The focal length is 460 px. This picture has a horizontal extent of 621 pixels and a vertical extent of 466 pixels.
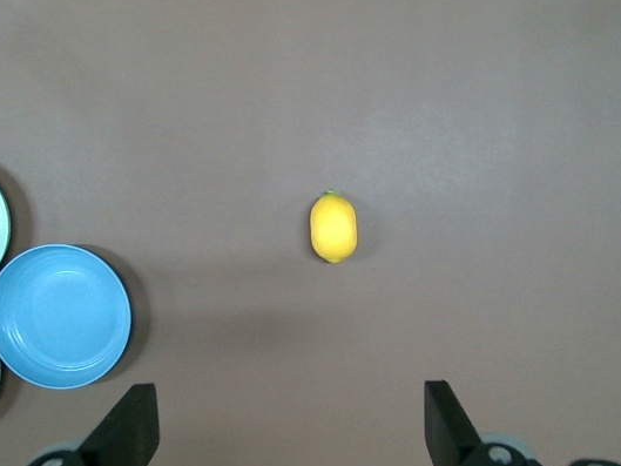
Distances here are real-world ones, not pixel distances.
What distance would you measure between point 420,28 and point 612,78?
0.851 ft

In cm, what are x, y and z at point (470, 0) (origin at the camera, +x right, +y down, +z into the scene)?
(21.0, -30.6, 58.1)

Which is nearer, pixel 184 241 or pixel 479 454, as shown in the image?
pixel 479 454

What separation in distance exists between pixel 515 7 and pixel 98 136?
23.04 inches

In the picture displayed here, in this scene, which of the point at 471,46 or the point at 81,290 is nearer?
the point at 471,46

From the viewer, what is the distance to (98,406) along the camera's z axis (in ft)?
2.130

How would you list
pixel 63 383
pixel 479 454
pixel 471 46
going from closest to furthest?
pixel 479 454 → pixel 471 46 → pixel 63 383

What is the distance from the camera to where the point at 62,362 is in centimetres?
63.5

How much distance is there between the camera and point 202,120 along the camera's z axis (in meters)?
0.613

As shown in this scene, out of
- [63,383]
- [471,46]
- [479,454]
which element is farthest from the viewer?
[63,383]

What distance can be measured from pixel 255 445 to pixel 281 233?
0.983 feet

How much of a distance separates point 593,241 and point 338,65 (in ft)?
1.353

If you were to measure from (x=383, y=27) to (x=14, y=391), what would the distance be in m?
0.718

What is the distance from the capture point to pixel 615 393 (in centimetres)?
60.4

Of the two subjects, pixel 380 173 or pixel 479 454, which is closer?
pixel 479 454

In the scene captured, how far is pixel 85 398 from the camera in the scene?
0.649 meters

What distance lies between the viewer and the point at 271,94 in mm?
605

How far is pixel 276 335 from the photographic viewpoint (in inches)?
24.70

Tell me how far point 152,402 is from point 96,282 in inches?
21.05

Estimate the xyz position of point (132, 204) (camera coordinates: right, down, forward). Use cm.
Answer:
(-24.4, -3.9, 62.7)

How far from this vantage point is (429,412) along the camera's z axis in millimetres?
144

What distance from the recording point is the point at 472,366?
61.4 cm

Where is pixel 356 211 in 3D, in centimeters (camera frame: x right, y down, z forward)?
(6.2, -2.9, 61.0)
